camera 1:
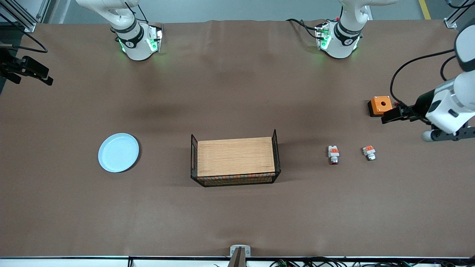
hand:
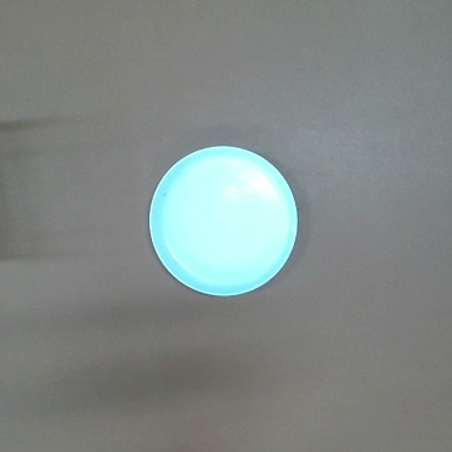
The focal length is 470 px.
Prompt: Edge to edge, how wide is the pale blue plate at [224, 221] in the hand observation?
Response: 188 millimeters.

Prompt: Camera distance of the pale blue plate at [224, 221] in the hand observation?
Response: 600 millimeters.

